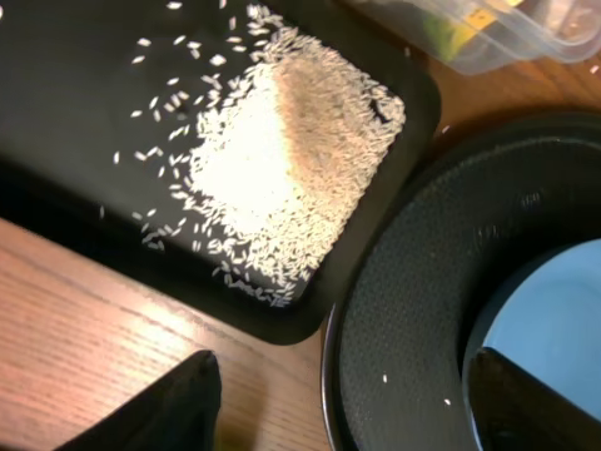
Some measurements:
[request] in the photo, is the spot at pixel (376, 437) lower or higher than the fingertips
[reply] Lower.
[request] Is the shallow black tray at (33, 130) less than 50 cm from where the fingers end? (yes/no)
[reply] Yes.
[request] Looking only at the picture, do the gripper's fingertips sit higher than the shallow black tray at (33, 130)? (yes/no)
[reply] No.
